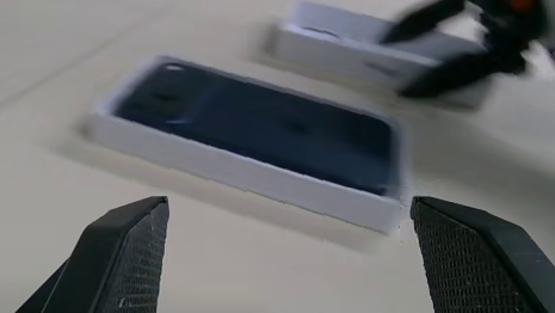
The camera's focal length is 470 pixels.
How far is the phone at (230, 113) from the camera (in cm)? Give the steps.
Real span: about 15.2 cm
Edges: (136, 86), (398, 163)
Span in the image = sqrt((398 - 136)^2 + (163 - 86)^2) = 273 px
Distance from the camera = focal length * real span / span in the image = 470 * 15.2 / 273 = 26.2 cm
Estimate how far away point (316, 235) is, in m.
0.23
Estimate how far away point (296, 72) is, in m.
0.38
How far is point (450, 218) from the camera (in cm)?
8.6
